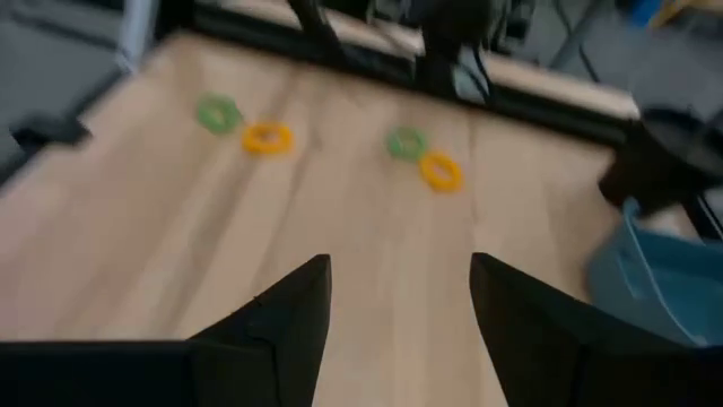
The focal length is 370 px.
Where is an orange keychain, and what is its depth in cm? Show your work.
Location: (254, 141)
Endpoints: (242, 137), (292, 137)
Size in pixels = 292 - 242 = 50 px
Actual size ≈ 5.3 cm
Distance = focal length × actual size / size in pixels = 370 × 5.3 / 50 = 39.2 cm
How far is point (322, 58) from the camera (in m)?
0.504
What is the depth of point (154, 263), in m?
0.290
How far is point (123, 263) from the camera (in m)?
0.285
